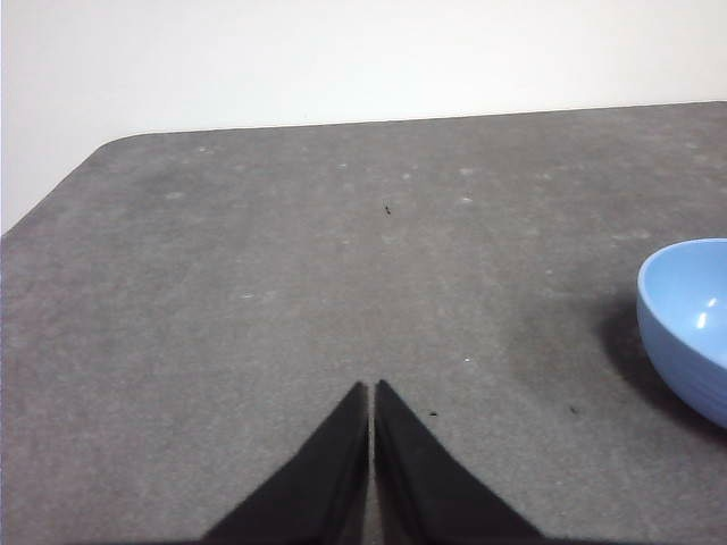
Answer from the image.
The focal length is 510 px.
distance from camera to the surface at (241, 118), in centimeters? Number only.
66.8
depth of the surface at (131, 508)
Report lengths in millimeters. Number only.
227
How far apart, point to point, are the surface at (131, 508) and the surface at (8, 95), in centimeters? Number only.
60.4
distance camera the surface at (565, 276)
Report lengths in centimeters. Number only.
37.2
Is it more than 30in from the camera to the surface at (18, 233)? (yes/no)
No.
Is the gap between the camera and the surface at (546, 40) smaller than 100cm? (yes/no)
Yes.
